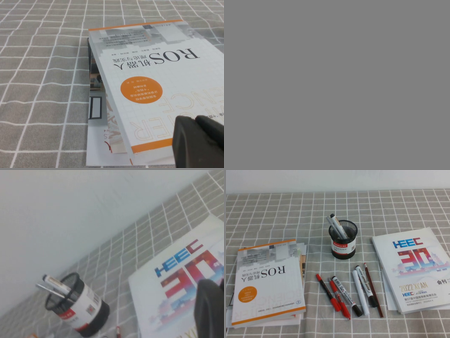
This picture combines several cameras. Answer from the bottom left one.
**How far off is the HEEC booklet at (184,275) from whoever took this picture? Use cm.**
40.9 centimetres or so.

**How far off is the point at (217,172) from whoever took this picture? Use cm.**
65.6 centimetres or so.

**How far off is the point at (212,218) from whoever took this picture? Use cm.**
46.9 centimetres or so.

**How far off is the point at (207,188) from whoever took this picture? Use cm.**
62.7 centimetres or so.

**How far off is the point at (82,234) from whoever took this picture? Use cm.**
84.0 centimetres or so.

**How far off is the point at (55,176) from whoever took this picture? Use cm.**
75.5 centimetres or so.

